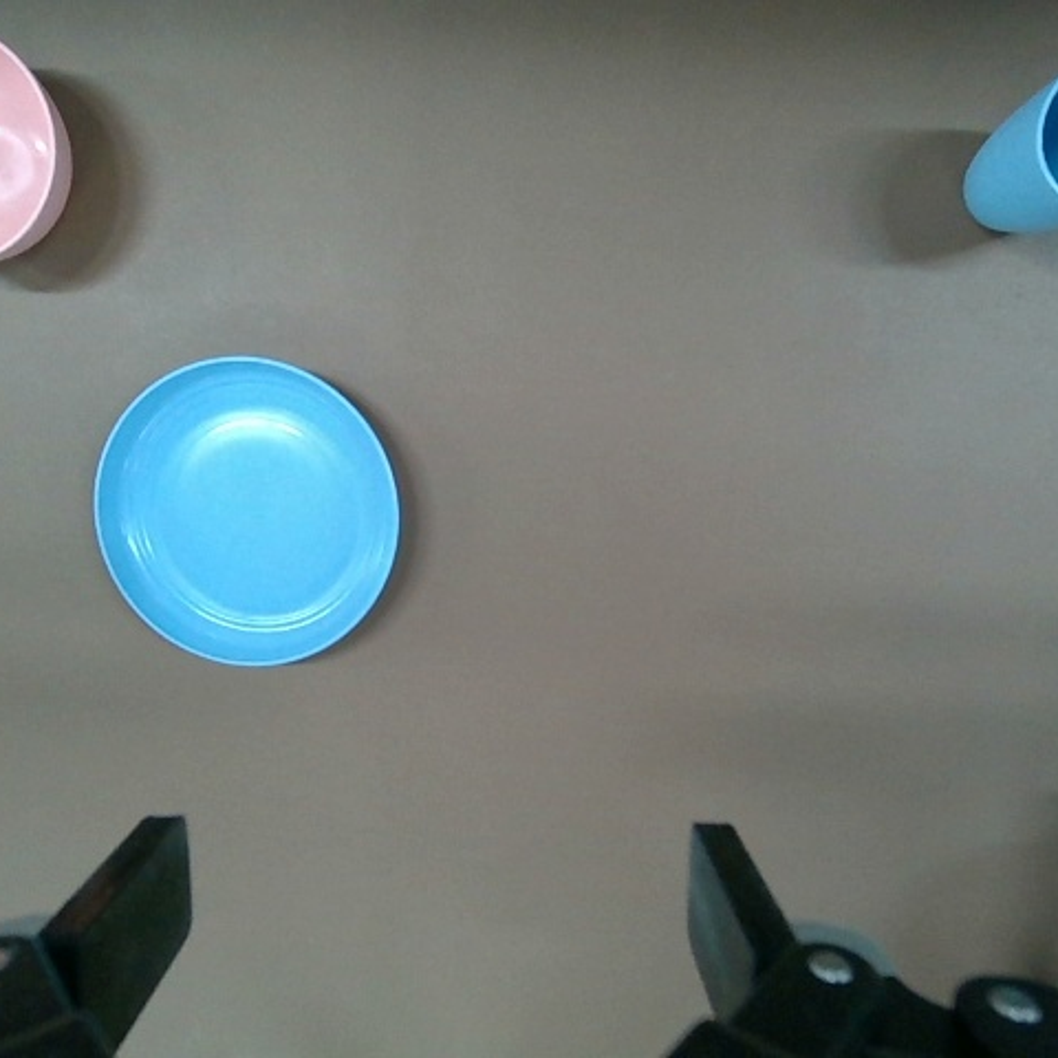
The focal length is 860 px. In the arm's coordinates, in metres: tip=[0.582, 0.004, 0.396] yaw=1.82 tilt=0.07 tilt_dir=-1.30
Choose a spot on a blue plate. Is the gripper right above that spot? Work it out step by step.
Blue plate: at (247, 512)
Going straight down, the gripper lands at: (524, 552)
Offset right in the image ~ -0.181 m
Offset up in the image ~ 0.028 m
Image right, in the arm's axes = (cos(yaw), sin(yaw)) = (cos(1.82), sin(1.82)) = (-0.247, 0.969)
Image up, in the arm's axes = (-sin(yaw), cos(yaw)) = (-0.969, -0.247)
Move = offset right * image right + offset up * image up = -0.181 * (-0.247, 0.969) + 0.028 * (-0.969, -0.247) = (0.018, -0.182) m
Target = tip + move = (0.582, 0.004) + (0.018, -0.182) = (0.600, -0.178) m
Length of the move = sqrt(0.018**2 + (-0.182)**2) = 0.183 m
Lined up (within 0.02 m)? 0.183 >= 0.02, so no
